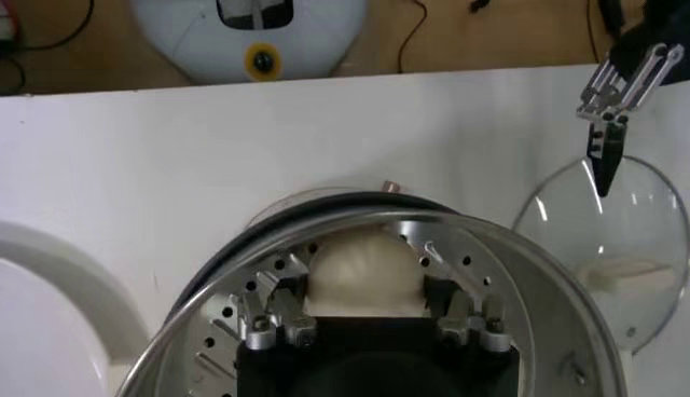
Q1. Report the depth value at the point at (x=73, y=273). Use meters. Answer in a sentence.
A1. The depth of the point at (x=73, y=273) is 0.341 meters.

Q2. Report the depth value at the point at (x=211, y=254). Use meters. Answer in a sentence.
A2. The depth of the point at (x=211, y=254) is 0.365 meters.

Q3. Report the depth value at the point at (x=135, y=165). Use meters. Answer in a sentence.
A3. The depth of the point at (x=135, y=165) is 0.342 meters.

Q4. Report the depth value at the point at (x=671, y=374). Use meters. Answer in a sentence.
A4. The depth of the point at (x=671, y=374) is 0.508 meters.

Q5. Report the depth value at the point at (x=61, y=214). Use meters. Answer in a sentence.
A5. The depth of the point at (x=61, y=214) is 0.334 meters.

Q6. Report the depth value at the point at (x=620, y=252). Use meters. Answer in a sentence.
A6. The depth of the point at (x=620, y=252) is 0.466 meters.

